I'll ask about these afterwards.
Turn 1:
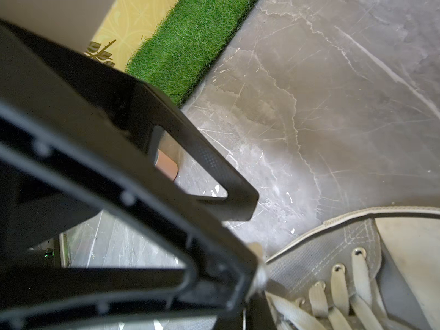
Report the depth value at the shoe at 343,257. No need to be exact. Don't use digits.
eleven centimetres
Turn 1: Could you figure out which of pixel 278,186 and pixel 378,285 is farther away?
pixel 278,186
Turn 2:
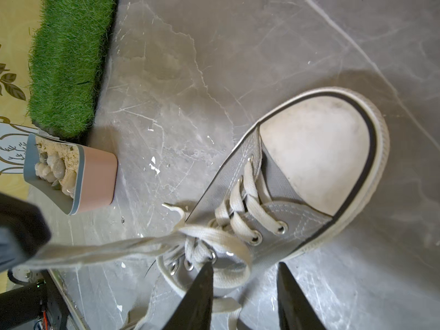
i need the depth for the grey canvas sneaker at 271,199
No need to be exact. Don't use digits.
eleven centimetres
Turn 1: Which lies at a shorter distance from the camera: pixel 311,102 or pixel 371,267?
pixel 371,267
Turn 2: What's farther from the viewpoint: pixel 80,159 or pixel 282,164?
pixel 80,159
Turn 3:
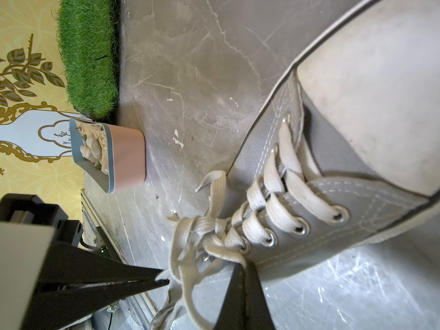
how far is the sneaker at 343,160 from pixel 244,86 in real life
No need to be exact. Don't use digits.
eleven centimetres
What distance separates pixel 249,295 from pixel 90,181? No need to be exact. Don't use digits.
sixty-four centimetres
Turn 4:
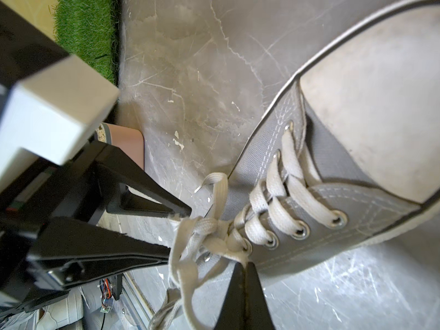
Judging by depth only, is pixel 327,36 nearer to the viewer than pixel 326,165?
no
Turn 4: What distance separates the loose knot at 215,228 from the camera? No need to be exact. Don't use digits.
eleven centimetres
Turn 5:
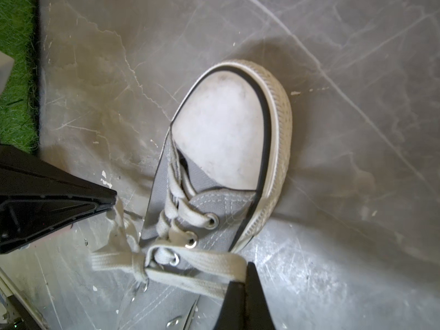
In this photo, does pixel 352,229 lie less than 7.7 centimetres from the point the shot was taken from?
no
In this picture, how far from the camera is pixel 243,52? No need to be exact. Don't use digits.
thirteen centimetres
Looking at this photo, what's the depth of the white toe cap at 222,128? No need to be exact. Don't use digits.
nine centimetres
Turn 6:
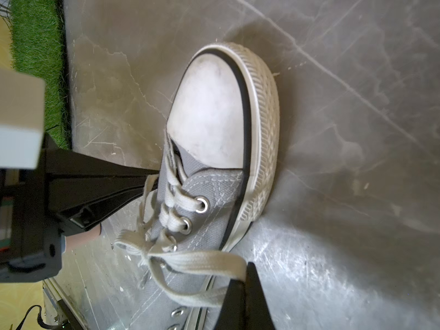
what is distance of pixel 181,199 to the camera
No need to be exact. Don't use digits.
eleven centimetres
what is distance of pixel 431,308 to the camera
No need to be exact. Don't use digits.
seven centimetres
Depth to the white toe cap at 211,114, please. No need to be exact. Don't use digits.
ten centimetres
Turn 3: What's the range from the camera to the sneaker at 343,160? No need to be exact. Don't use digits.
seven centimetres
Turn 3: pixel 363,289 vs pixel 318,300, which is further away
pixel 318,300
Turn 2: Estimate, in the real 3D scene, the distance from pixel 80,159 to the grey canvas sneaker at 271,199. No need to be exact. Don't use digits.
twenty-six centimetres
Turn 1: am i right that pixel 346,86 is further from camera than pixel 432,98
yes
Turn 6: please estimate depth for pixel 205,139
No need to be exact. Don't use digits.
ten centimetres
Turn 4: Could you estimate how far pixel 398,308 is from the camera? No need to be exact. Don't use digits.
nine centimetres
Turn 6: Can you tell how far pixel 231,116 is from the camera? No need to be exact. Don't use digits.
nine centimetres
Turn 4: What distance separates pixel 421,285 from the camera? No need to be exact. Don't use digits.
eight centimetres
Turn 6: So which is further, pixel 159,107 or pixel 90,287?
pixel 90,287
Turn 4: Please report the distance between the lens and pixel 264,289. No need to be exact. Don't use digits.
sixteen centimetres
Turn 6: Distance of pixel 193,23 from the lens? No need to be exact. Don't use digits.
sixteen centimetres
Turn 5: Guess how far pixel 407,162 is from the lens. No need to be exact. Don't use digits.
nine centimetres
